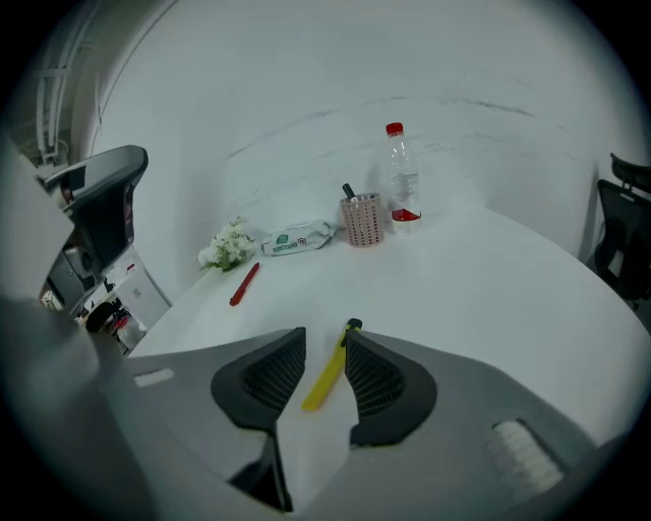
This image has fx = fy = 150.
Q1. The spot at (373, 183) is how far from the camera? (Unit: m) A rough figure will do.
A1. 0.36 metres

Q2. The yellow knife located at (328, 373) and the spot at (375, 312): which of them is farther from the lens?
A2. The spot at (375, 312)

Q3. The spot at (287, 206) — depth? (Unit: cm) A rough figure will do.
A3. 42 centimetres

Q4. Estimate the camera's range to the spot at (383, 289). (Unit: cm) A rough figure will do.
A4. 20 centimetres

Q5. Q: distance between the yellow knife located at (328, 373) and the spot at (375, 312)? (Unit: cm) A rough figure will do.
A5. 9 centimetres

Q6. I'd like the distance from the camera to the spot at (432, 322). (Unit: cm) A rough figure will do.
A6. 14 centimetres

